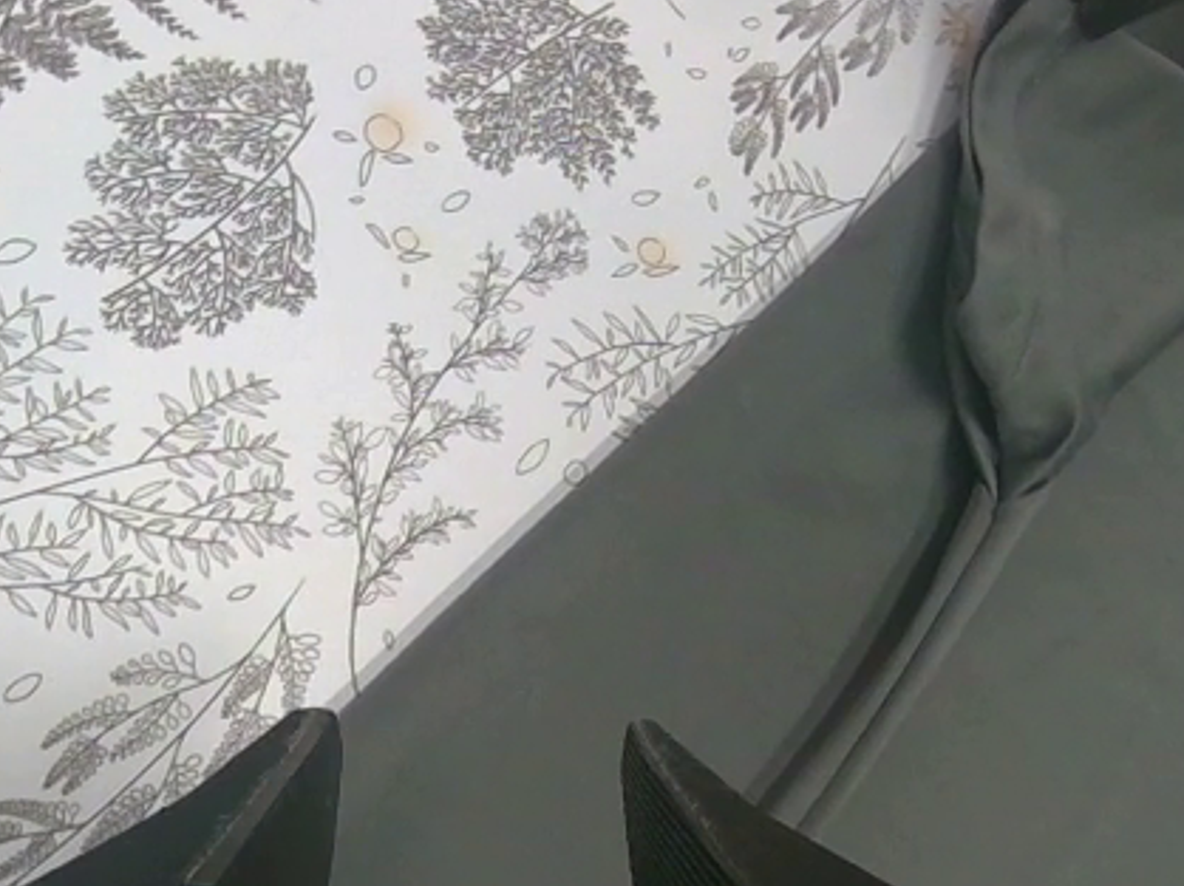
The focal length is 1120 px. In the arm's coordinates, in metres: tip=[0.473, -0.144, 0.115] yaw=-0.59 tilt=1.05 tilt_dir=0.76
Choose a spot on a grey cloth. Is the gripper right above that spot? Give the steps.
Grey cloth: at (1004, 564)
Where the gripper would land: (319, 741)
Gap right in the picture ≈ 0.192 m
Gap up in the picture ≈ 0.050 m
Picture right, in the arm's axes = (cos(yaw), sin(yaw)) = (cos(-0.59), sin(-0.59)) = (0.831, -0.556)
Picture up, in the arm's axes = (-sin(yaw), cos(yaw)) = (0.556, 0.831)
Move = gap right × picture right + gap up × picture up = 0.192 × (0.831, -0.556) + 0.050 × (0.556, 0.831) = (0.187, -0.065) m
Goal = tip + move = (0.473, -0.144) + (0.187, -0.065) = (0.660, -0.209) m
Distance to move = √(0.187² + (-0.065)²) = 0.198 m
Lined up (within 0.02 m)? 0.198 ≥ 0.02, so no
